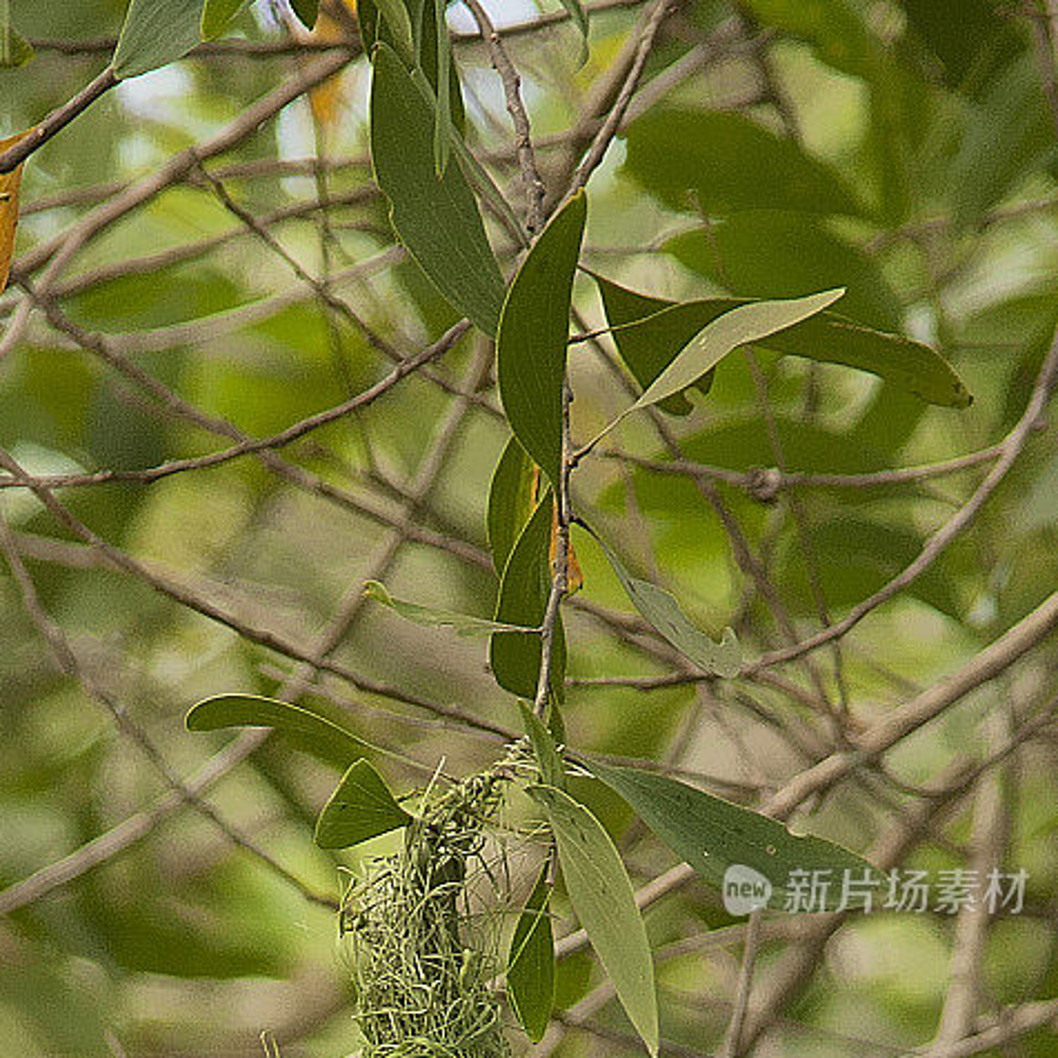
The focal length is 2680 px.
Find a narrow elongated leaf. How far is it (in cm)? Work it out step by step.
Position in the image: (810, 341)
Endpoints: (605, 318), (961, 381)
Apparent size = √((961 - 605)² + (381 - 318)²) = 362 px
Actual size ≈ 14.9 cm
Depth = focal length · actual size / apparent size = 2680 · 14.9 / 362 = 110.3 cm
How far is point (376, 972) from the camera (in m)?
1.155
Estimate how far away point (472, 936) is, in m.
1.162
